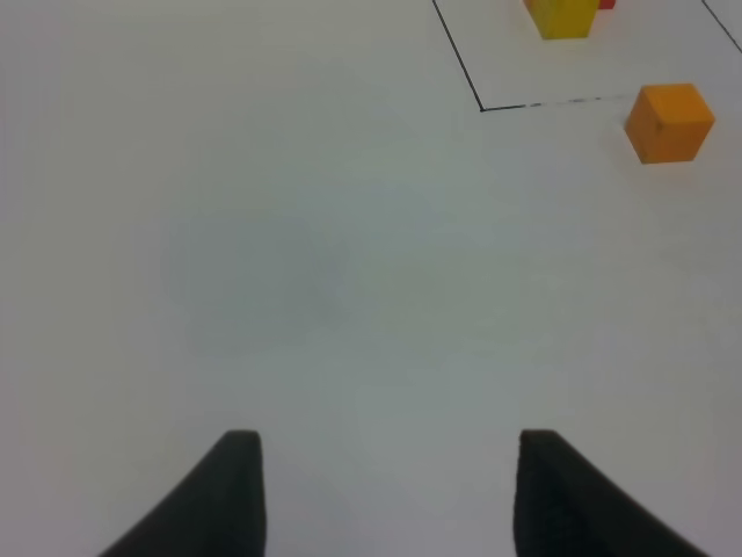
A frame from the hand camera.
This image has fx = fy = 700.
> Determine if the orange block located at [670, 121] is positioned left of the end effector.
no
> What's the remaining forward stroke to the orange block located at [670, 121] in inches? Number only.
15.6
